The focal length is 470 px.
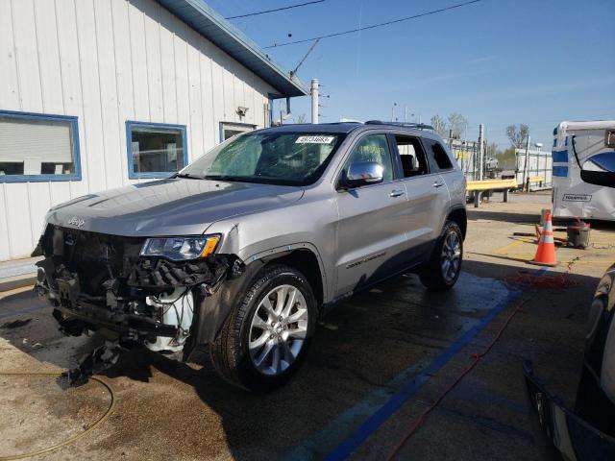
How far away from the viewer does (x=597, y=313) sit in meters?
2.01

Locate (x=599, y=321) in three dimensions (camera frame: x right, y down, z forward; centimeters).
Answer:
(119, 37, 193)

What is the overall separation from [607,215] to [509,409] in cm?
998

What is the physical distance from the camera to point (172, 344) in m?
2.66

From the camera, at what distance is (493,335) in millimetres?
4352

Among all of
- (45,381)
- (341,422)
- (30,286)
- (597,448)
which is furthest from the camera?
(30,286)

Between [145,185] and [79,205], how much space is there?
0.65 m

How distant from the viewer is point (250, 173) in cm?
399

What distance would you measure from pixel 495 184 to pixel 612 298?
637 inches

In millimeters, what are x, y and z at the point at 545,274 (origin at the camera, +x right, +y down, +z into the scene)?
(3397, 624, 6719)

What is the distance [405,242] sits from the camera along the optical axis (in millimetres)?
4609

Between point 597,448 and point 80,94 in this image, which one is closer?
point 597,448

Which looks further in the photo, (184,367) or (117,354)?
(184,367)

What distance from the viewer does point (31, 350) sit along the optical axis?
160 inches

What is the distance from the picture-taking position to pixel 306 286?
3.35m

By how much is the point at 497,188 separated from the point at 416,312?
13975 mm

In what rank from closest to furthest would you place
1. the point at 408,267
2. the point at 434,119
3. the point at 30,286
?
the point at 408,267 → the point at 30,286 → the point at 434,119

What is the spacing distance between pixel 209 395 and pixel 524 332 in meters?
2.98

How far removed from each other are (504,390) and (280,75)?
329 inches

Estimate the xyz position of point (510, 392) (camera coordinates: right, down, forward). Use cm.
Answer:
(143, 114, 330)

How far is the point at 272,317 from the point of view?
3191 millimetres

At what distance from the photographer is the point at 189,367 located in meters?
3.72

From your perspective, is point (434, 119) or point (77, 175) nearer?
point (77, 175)
